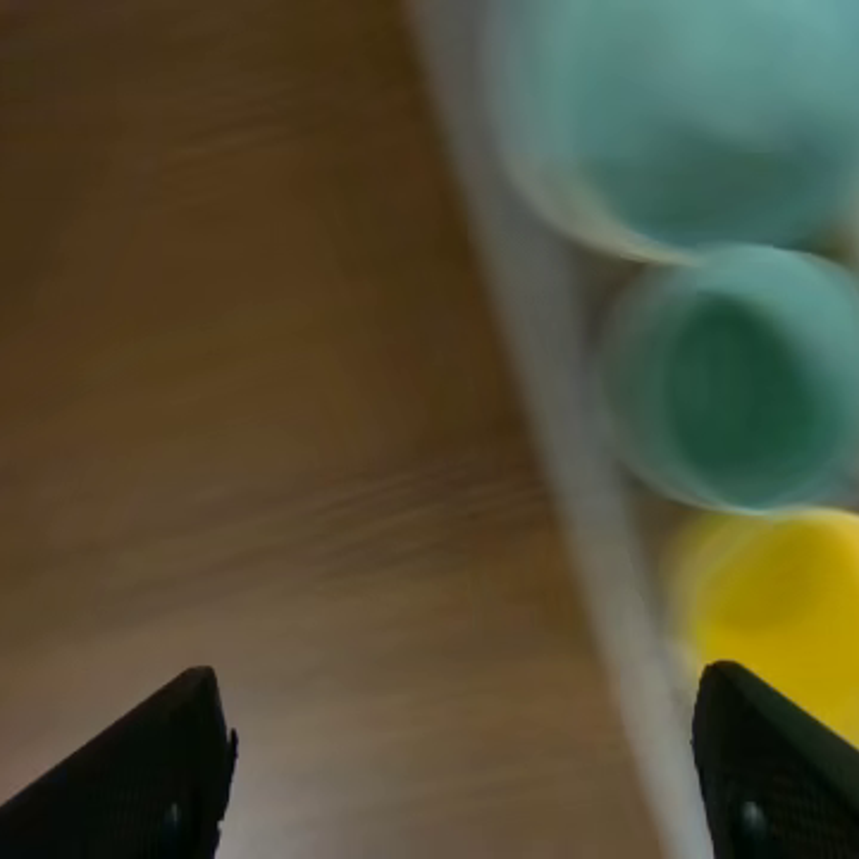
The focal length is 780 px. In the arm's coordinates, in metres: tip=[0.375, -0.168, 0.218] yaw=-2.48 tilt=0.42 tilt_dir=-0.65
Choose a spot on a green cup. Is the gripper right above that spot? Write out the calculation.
Green cup: at (767, 299)
Spot straight below the gripper: (530, 489)
Offset right in the image ~ 0.077 m
Offset up in the image ~ 0.070 m
Image right, in the arm's axes = (cos(yaw), sin(yaw)) = (cos(-2.48), sin(-2.48)) = (-0.789, -0.614)
Image up, in the arm's axes = (-sin(yaw), cos(yaw)) = (0.614, -0.789)
Move = offset right * image right + offset up * image up = 0.077 * (-0.789, -0.614) + 0.070 * (0.614, -0.789) = (-0.018, -0.103) m
Goal = tip + move = (0.375, -0.168) + (-0.018, -0.103) = (0.357, -0.271) m
Distance to move = sqrt((-0.018)**2 + (-0.103)**2) = 0.105 m
Lined up (within 0.02 m)? 0.105 >= 0.02, so no
